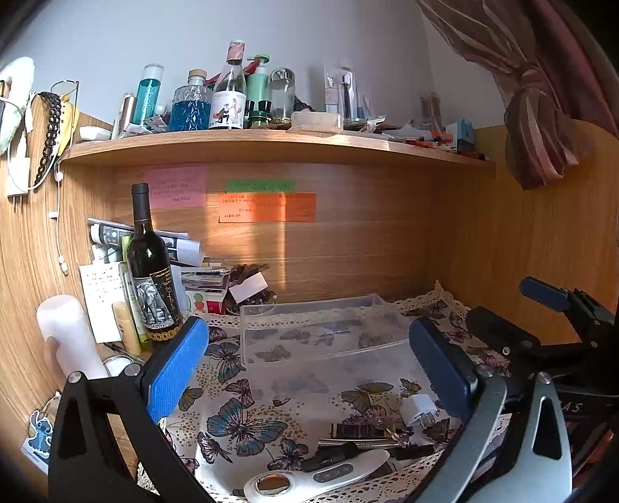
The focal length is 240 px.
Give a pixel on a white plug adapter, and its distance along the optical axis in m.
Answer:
(421,411), 0.209 m

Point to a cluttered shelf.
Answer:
(270, 145)

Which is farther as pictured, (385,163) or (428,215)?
(428,215)

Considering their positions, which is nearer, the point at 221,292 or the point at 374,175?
the point at 221,292

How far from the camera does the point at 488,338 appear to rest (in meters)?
0.099

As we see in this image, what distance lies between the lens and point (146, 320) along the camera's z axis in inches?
11.67

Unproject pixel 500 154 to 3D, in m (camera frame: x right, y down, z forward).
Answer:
(0.365, -0.184, 0.325)

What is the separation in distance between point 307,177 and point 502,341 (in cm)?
46.2

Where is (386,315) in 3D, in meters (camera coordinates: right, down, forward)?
(0.170, 0.141, 0.503)

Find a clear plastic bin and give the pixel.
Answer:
[321,330]

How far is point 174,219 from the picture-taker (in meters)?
0.448

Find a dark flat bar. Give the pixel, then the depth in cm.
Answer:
(358, 430), 21.4 cm

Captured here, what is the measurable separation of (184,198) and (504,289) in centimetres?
66.4

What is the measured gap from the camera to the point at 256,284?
44.9 cm

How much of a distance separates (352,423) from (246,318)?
0.860 feet

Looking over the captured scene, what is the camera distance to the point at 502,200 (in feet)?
1.122

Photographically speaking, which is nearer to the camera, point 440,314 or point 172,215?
point 172,215

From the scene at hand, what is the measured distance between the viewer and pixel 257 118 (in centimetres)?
30.1

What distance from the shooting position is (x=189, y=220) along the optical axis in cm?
45.7

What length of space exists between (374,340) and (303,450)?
0.839ft

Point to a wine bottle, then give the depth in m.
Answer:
(152, 271), 0.287 m

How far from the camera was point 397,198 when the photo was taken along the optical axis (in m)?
0.550
